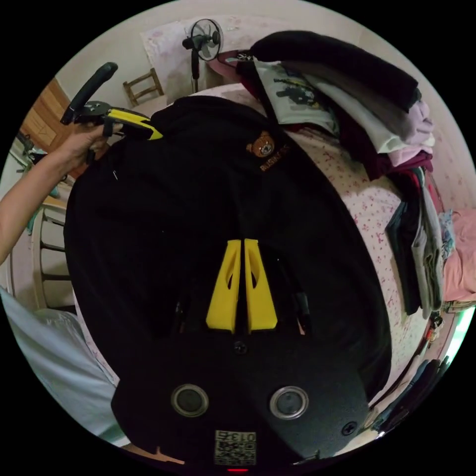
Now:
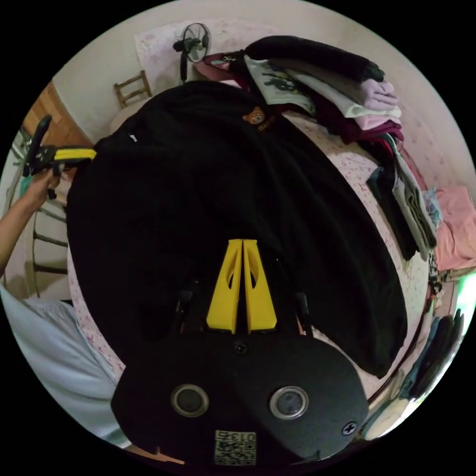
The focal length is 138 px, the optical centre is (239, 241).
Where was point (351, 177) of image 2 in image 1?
[369, 227]
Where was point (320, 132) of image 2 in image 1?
[342, 159]
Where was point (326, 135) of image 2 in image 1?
[348, 163]
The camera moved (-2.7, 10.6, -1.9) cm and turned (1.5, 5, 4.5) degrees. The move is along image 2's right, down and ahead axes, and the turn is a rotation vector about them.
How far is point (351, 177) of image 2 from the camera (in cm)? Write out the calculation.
In image 1: (369, 227)
Lens distortion: too large to triangulate
Depth by eye ≈ 24.1 cm
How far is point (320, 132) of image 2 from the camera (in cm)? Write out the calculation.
In image 1: (342, 159)
Lens distortion: too large to triangulate
Depth by eye ≈ 26.9 cm
